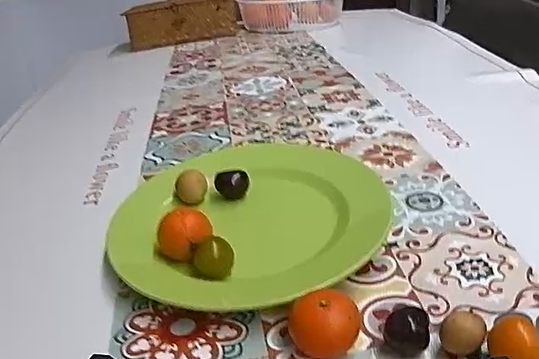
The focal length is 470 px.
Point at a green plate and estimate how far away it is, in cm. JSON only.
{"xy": [304, 239], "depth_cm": 34.5}
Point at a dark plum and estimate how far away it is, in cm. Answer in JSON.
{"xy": [231, 183], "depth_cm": 38.7}
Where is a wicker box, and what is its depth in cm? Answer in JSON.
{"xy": [179, 18], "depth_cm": 96.9}
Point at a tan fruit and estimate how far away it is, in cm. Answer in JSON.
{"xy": [191, 185], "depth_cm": 38.6}
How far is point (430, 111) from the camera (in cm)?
55.0
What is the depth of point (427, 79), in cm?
65.7
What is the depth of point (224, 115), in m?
0.580
